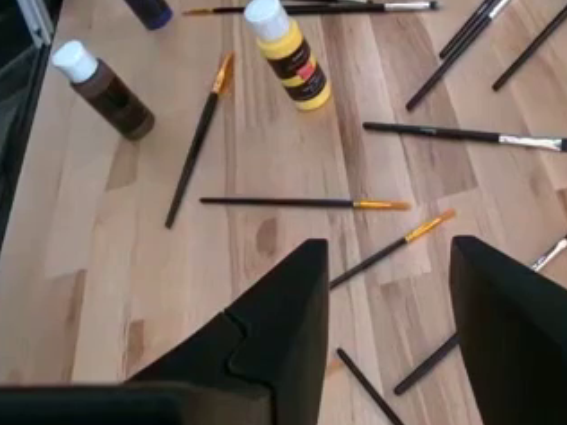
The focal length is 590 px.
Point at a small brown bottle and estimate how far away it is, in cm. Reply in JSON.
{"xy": [99, 85], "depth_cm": 46.6}
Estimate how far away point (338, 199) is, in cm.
41.4
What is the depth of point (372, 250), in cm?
38.6
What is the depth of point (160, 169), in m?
0.49
